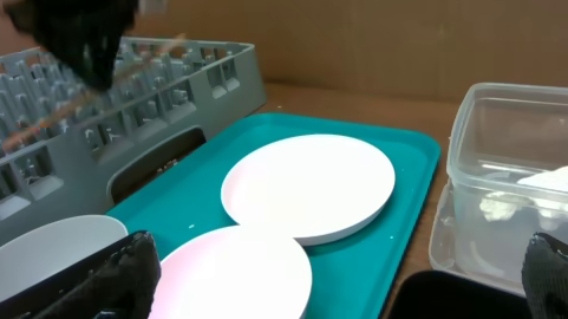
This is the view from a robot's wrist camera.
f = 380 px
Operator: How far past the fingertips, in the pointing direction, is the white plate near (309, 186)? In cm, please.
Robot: 28.3 cm
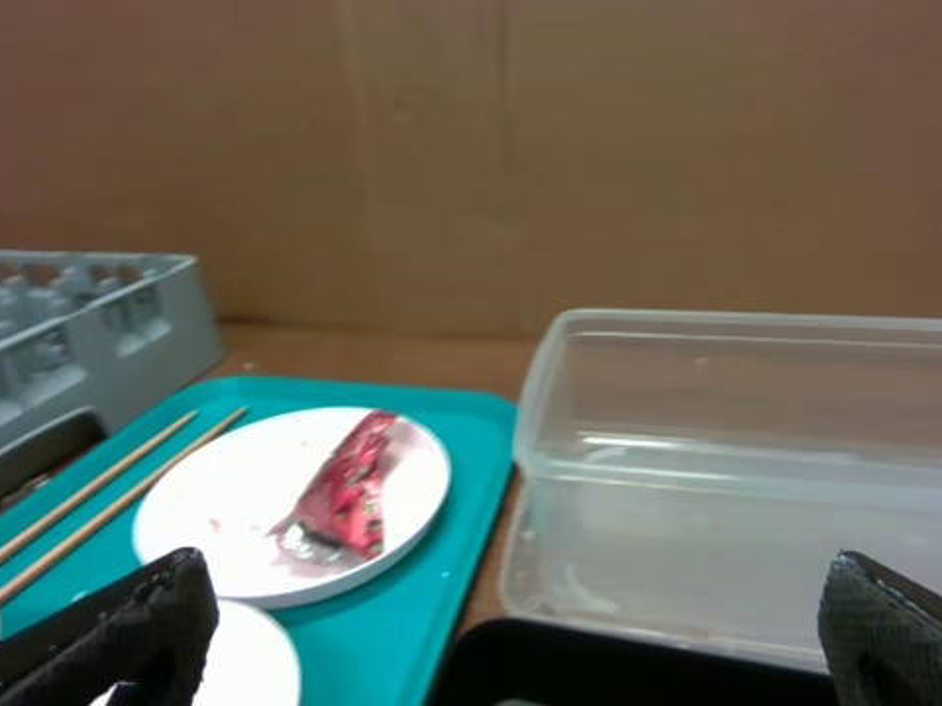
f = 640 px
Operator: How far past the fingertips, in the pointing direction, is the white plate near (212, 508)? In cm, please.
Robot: 24.9 cm
